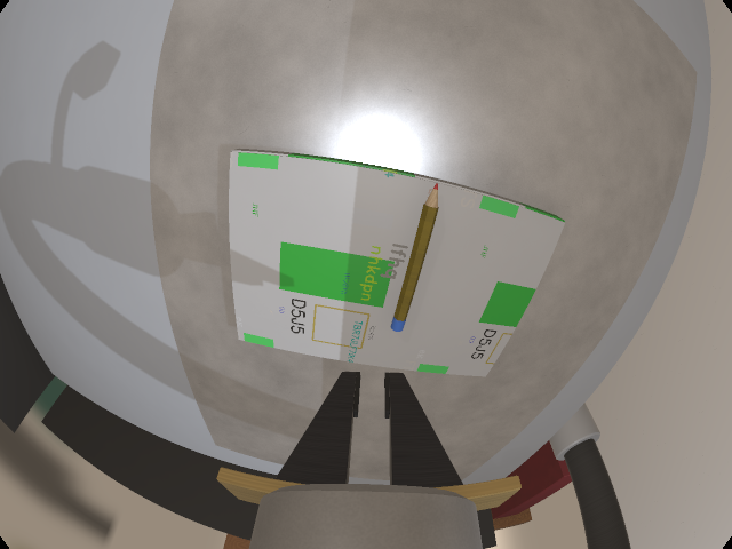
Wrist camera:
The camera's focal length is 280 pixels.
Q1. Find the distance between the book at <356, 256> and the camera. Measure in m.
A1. 0.167

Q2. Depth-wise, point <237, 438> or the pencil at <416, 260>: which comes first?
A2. pencil at <416, 260>

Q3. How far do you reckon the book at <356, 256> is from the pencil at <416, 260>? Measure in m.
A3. 0.036

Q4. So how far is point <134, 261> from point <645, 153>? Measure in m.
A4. 0.439

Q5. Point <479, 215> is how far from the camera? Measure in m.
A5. 0.151

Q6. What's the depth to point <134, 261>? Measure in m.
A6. 0.190

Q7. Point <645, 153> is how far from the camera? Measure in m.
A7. 0.125

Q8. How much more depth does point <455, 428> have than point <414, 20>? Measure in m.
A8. 0.175

